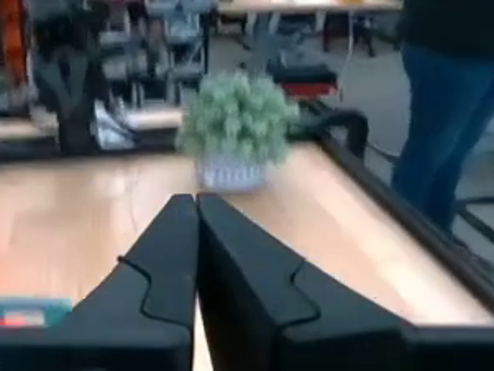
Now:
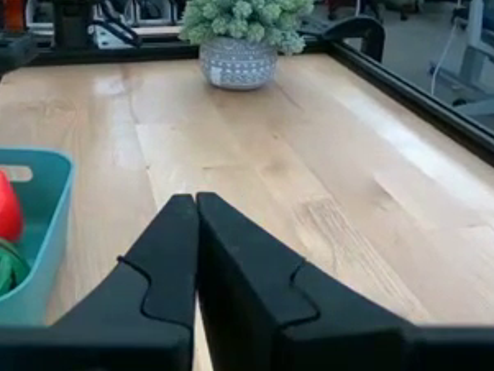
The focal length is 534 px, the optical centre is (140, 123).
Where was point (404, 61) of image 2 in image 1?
[395, 96]
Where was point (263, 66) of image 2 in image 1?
[253, 172]
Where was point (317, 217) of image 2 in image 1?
hidden
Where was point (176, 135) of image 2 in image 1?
hidden
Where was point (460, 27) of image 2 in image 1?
hidden
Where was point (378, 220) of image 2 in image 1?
hidden
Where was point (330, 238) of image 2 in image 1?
out of view
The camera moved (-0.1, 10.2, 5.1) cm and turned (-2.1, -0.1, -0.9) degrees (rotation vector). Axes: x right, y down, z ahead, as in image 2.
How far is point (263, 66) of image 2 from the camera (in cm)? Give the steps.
In image 1: (253, 172)
Lens distortion: small
With the camera's turn undone = (253, 172) rotated by (2.1, 0.1, 0.9) degrees = (253, 154)
Parallax in y = 154 − 66 = 88 px
Pixels from centre = 154 − 123 = 31 px
Depth = (focal length × move down − pixels from centre × move ahead) ÷ parallax = (534 × 10.2 − 31 × 5.1) ÷ 88 = (5446.8 − 158.1) ÷ 88 = 5288.7 ÷ 88 = 60.1 cm
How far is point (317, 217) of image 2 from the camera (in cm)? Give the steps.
In image 1: hidden, so can't triangulate
Estimated depth ≈ 39.3 cm
